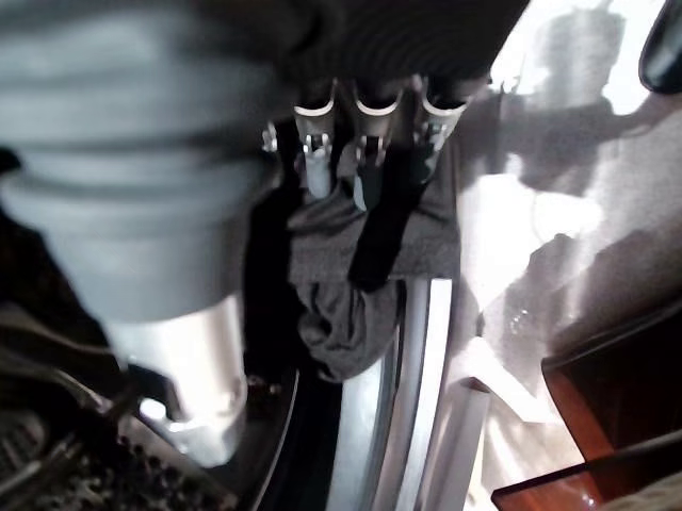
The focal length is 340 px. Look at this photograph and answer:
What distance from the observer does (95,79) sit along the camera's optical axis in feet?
0.153

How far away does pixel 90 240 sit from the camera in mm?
62

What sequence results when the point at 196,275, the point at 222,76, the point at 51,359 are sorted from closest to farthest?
the point at 222,76 < the point at 196,275 < the point at 51,359

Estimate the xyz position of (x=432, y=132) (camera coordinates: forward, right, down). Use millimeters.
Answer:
(120, 38, -50)

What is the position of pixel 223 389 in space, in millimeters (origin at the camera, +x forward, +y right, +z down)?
(95, -29, 33)

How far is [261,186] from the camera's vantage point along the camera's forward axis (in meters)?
0.072

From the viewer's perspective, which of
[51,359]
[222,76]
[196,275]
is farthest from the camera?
[51,359]

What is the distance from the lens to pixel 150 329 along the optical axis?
7.7 centimetres

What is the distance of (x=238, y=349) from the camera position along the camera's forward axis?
9.7 cm

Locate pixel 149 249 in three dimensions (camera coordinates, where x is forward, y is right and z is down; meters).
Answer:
(0.065, -0.034, -0.004)

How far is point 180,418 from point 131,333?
0.110ft

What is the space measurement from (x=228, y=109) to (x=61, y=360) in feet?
0.498

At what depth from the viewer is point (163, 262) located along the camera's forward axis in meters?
0.067

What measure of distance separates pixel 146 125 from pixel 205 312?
0.042 metres

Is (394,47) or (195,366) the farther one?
(195,366)

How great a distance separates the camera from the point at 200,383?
0.089m

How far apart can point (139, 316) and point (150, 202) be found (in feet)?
0.095

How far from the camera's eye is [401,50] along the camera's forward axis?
6.2cm

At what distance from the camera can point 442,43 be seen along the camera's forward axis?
0.205ft

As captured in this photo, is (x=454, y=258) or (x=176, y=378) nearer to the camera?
(x=176, y=378)

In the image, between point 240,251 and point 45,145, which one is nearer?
point 45,145

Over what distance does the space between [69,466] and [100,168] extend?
5.46 inches
